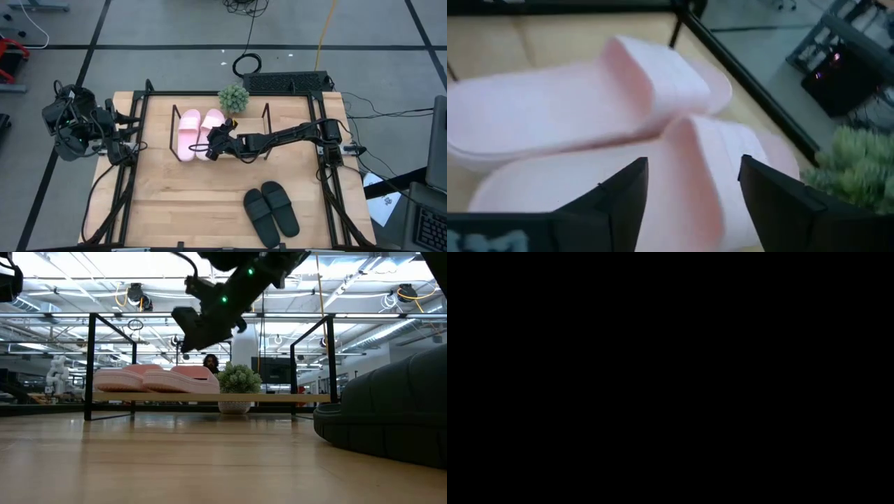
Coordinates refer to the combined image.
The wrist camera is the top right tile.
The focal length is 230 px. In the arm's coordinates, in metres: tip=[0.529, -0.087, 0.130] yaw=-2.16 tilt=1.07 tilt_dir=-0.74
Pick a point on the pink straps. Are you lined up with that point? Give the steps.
Pink straps: pixel (656, 98)
Spot straight below the gripper: (665, 205)
Offset right in the picture ≈ -0.015 m
Offset up in the picture ≈ 0.072 m
Picture right, in the arm's axes = (cos(yaw), sin(yaw)) = (cos(-2.16), sin(-2.16)) = (-0.556, -0.831)
Picture up, in the arm's axes = (-sin(yaw), cos(yaw)) = (0.831, -0.556)
Move = offset right × picture right + offset up × picture up = -0.015 × (-0.556, -0.831) + 0.072 × (0.831, -0.556) = (0.068, -0.028) m
Target = tip + move = (0.529, -0.087) + (0.068, -0.028) = (0.597, -0.115) m
Distance to move = √(0.068² + (-0.028)²) = 0.074 m
Lined up (within 0.02 m)? 0.074 ≥ 0.02, so no
